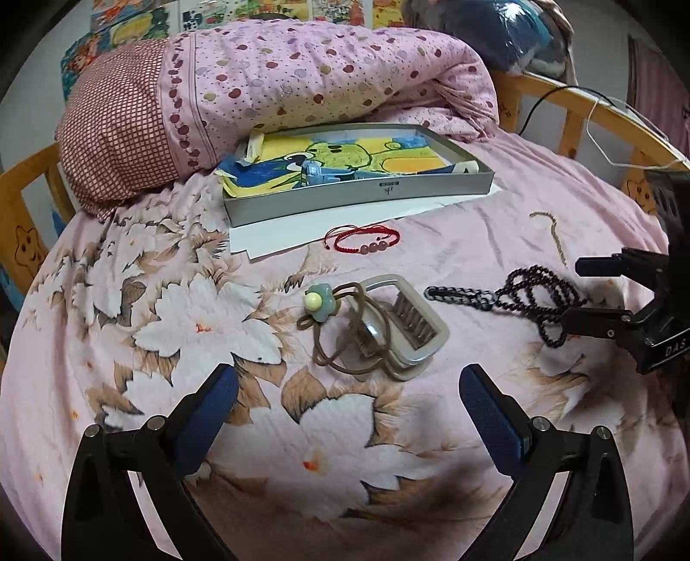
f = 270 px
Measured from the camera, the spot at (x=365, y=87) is 35.4 centimetres away.
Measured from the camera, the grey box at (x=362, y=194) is 28.0 centimetres away.
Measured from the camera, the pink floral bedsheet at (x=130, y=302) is 18.6 centimetres away.
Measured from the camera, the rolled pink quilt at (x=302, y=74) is 31.1 centimetres away.
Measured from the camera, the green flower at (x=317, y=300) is 16.4 centimetres away.
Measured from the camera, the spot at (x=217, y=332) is 17.2 centimetres away.
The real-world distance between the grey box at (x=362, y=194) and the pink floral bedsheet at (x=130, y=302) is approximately 26.6 centimetres.
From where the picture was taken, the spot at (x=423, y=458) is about 11.2 centimetres away.
